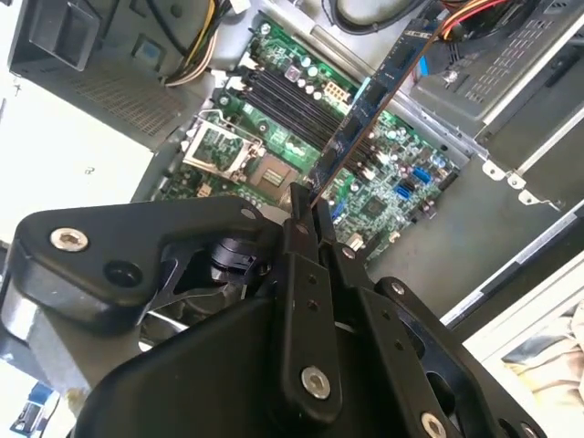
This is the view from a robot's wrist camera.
which one closer to camera, the green motherboard located at (275, 154) or the ram located at (367, 104)?
=> The ram is closer to the camera.
Between the ram located at (367, 104) and the green motherboard located at (275, 154), what's the distance? (Unit: centimeters)
=> My estimate is 22.2 cm.
Less than 10 cm between the lens and point (178, 307)?
=> no
